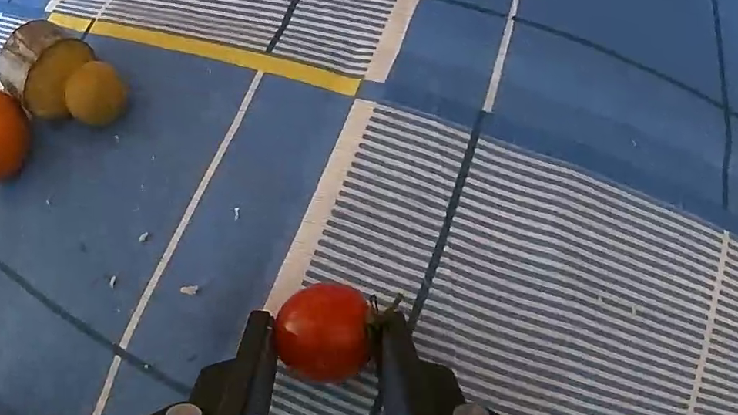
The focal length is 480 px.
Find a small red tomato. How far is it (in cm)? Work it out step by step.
Location: (324, 319)
Endpoints: (320, 382), (322, 283)
Apparent span = √((322 − 320)² + (382 − 283)²) = 99 px
Actual span ≈ 2.4 cm
Distance from the camera = focal length × actual span ÷ apparent span = 480 × 2.4 ÷ 99 = 11.6 cm
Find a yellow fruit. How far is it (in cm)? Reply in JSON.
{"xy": [93, 89], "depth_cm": 15.4}
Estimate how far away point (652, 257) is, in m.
0.119
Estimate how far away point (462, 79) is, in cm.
14.9
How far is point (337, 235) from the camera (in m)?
0.137
